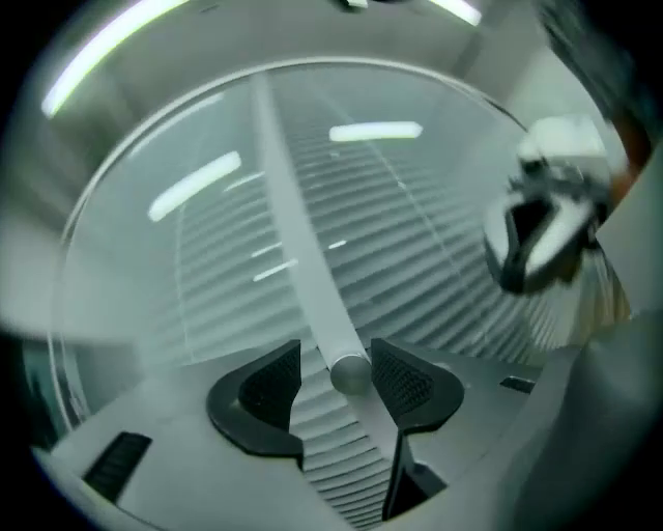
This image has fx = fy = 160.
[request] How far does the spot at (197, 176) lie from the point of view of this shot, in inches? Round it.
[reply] about 9 in
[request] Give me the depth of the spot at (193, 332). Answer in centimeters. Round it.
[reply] about 16 cm
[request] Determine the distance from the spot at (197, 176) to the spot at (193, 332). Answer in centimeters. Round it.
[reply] about 29 cm
